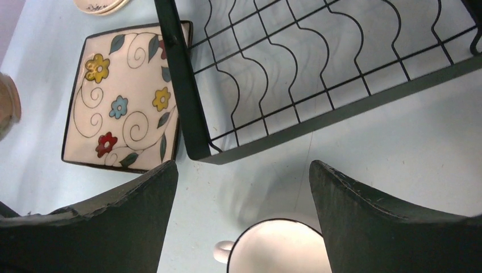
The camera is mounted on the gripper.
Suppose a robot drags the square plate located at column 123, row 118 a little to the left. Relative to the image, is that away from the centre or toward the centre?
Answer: away from the centre
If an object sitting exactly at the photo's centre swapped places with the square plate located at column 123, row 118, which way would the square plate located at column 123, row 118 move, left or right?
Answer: right
